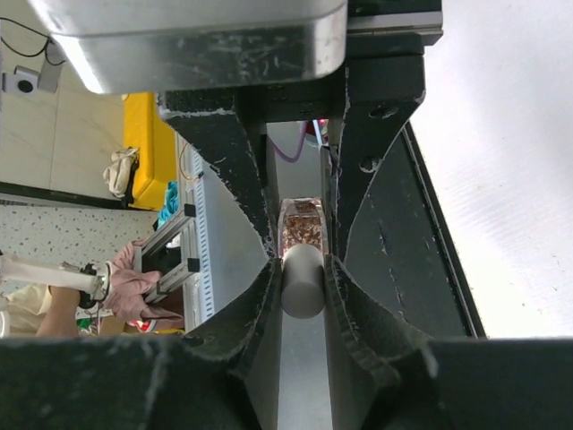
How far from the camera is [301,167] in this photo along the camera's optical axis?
1.934ft

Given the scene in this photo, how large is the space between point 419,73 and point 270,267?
73mm

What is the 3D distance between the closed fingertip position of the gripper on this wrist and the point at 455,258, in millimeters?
284

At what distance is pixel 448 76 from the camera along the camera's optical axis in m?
0.42

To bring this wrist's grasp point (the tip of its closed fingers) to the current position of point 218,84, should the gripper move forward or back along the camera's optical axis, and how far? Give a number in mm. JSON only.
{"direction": "back", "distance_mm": 50}

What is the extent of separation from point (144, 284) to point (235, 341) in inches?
35.73

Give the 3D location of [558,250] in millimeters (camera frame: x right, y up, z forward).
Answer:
(229, -30, 311)

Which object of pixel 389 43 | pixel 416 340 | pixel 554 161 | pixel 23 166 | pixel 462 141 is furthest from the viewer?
pixel 23 166

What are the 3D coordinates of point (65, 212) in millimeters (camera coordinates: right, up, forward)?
(-1332, 13, 2399)

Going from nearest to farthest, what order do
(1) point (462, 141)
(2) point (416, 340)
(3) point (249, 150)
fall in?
(2) point (416, 340), (3) point (249, 150), (1) point (462, 141)

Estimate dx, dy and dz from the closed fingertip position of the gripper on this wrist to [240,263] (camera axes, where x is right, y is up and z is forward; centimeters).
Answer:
(-8.6, -6.6, 52.7)

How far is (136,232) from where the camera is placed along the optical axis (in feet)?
8.53

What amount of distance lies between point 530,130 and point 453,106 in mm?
88

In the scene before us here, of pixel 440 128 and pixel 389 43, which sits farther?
pixel 440 128

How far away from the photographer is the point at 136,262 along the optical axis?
0.97 metres

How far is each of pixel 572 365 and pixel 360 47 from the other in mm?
87

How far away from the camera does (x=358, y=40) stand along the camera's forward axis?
97 mm

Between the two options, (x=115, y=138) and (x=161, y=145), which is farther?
(x=115, y=138)

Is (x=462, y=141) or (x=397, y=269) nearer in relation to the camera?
(x=462, y=141)

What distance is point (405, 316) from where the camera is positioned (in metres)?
0.41

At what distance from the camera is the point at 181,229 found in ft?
2.86

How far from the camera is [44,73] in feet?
2.38

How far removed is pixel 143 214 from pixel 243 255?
2.18m

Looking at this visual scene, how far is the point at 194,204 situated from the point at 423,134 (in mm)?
544

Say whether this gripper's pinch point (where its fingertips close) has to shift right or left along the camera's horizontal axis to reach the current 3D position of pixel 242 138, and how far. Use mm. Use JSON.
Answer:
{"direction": "left", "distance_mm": 21}

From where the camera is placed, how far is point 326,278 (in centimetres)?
12.7

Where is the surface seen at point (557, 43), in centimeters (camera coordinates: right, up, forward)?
(24.6, 15.6, 33.5)
